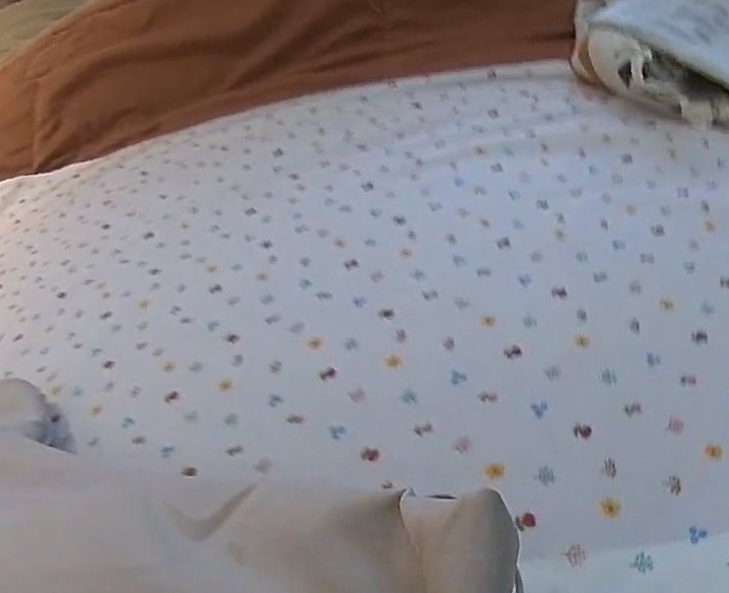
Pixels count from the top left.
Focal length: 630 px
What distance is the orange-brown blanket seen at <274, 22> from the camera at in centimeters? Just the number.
64.3
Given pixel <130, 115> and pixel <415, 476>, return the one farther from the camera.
pixel <130, 115>
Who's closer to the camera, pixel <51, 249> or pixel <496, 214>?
pixel <496, 214>
